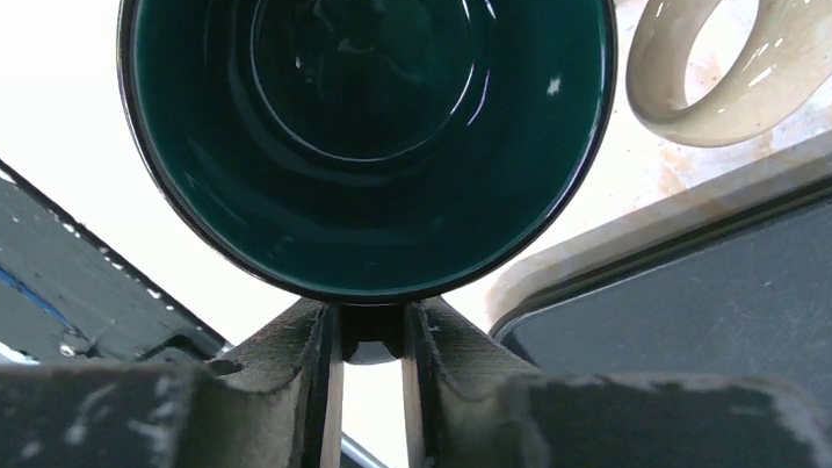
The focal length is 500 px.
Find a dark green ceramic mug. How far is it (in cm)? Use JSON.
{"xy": [366, 57], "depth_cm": 15.6}
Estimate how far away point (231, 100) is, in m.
0.134
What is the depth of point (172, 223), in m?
0.242
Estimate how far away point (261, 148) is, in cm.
13.8
